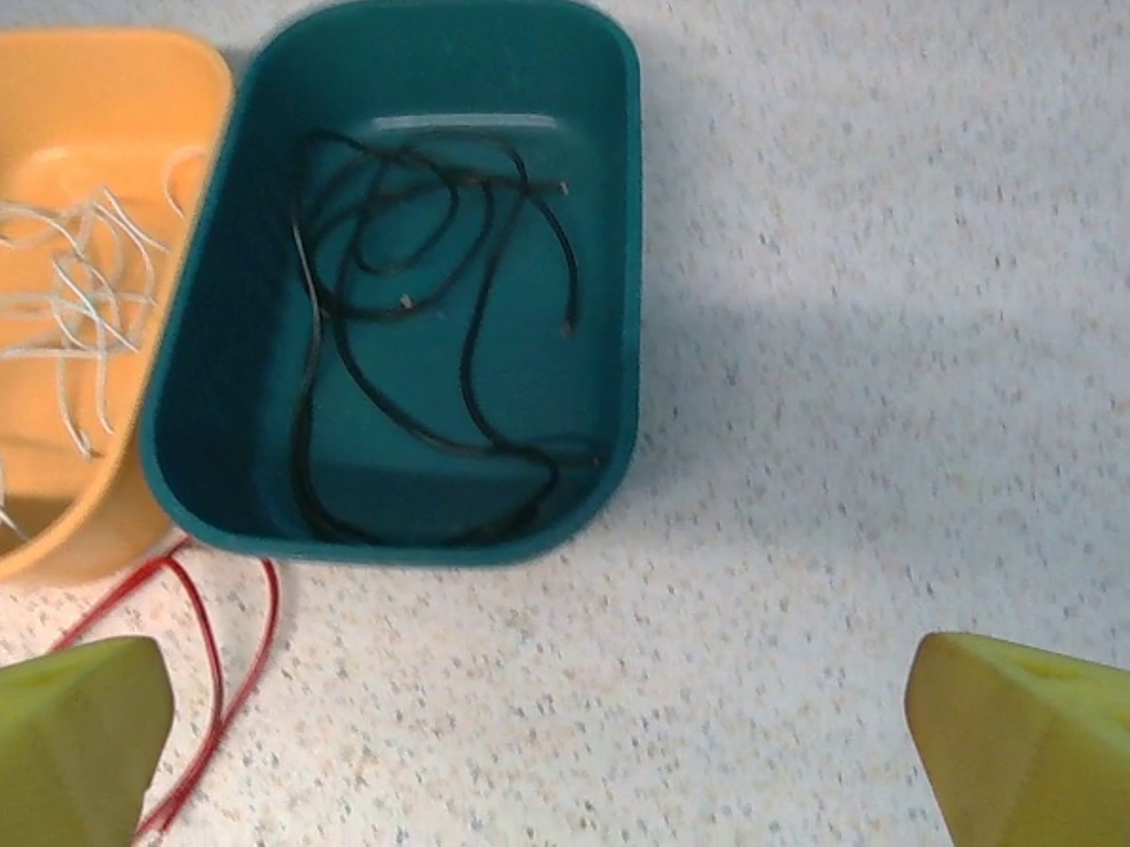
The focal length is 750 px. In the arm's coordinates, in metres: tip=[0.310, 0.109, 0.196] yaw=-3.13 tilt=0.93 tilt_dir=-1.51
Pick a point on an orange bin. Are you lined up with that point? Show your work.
Orange bin: pixel (31, 116)
Where the gripper would land if it went straight down: (571, 736)
Offset right in the image: about -0.252 m
Offset up in the image: about 0.273 m
Image right, in the arm's axes = (cos(yaw), sin(yaw)) = (cos(-3.13), sin(-3.13)) = (-1.000, -0.012)
Image up, in the arm's axes = (-sin(yaw), cos(yaw)) = (0.012, -1.000)
Move = offset right * image right + offset up * image up = -0.252 * (-1.000, -0.012) + 0.273 * (0.012, -1.000) = (0.255, -0.270) m
Target = tip + move = (0.310, 0.109) + (0.255, -0.270) = (0.565, -0.161) m
Distance to move = sqrt(0.255^2 + (-0.270)^2) = 0.371 m
Lined up (within 0.02 m)? 0.371 >= 0.02, so no
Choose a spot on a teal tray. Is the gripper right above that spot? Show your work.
Teal tray: pixel (542, 69)
Where the gripper would land if it went straight down: (571, 736)
Offset right in the image: about -0.004 m
Offset up in the image: about 0.275 m
Image right, in the arm's axes = (cos(yaw), sin(yaw)) = (cos(-3.13), sin(-3.13)) = (-1.000, -0.012)
Image up, in the arm's axes = (-sin(yaw), cos(yaw)) = (0.012, -1.000)
Move = offset right * image right + offset up * image up = -0.004 * (-1.000, -0.012) + 0.275 * (0.012, -1.000) = (0.007, -0.275) m
Target = tip + move = (0.310, 0.109) + (0.007, -0.275) = (0.317, -0.166) m
Distance to move = sqrt(0.007^2 + (-0.275)^2) = 0.275 m
Lined up (within 0.02 m)? 0.275 >= 0.02, so no
